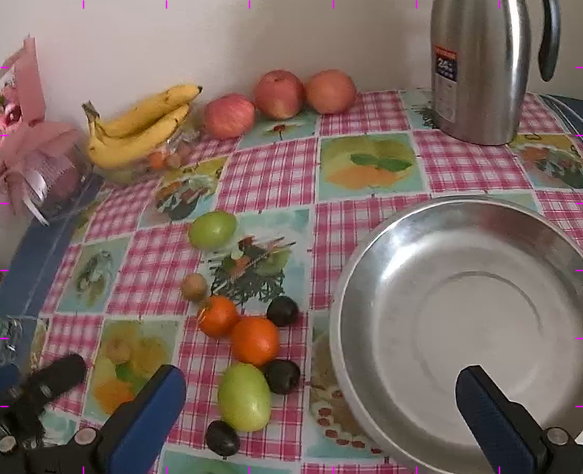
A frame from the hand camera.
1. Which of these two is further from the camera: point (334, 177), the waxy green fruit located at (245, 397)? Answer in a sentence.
Of the two, point (334, 177) and the waxy green fruit located at (245, 397), the farther is point (334, 177).
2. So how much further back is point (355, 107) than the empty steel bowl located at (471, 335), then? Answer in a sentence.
In this image, point (355, 107) is behind the empty steel bowl located at (471, 335) by roughly 245 millimetres.
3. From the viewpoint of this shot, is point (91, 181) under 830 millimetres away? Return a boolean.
true
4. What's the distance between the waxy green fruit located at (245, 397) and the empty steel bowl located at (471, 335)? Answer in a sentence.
The straight-line distance between the waxy green fruit located at (245, 397) and the empty steel bowl located at (471, 335) is 179 millimetres.
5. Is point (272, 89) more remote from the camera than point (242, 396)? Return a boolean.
true
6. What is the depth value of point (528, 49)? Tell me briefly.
Point (528, 49) is at a depth of 247 millimetres.
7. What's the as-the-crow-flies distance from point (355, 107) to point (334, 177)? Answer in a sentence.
Measured in 3D, the distance from point (355, 107) to point (334, 177) is 172 millimetres.
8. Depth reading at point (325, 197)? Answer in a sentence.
In this image, the depth of point (325, 197) is roughly 347 millimetres.
